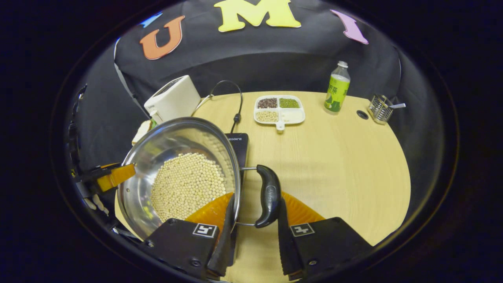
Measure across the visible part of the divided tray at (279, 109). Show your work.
True span ≈ 16.3 cm
Edge pixels: (253, 113), (305, 113)
Span in the image = 305 - 253 = 52 px
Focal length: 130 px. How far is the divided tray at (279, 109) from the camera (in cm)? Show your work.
Depth = focal length · true span / span in the image = 130 · 16.3 / 52 = 40.8 cm
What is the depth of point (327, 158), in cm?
27.2
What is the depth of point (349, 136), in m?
0.298
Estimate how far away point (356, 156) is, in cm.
25.5
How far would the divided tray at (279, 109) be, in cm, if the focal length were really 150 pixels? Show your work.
Depth = focal length · true span / span in the image = 150 · 16.3 / 52 = 47.0 cm
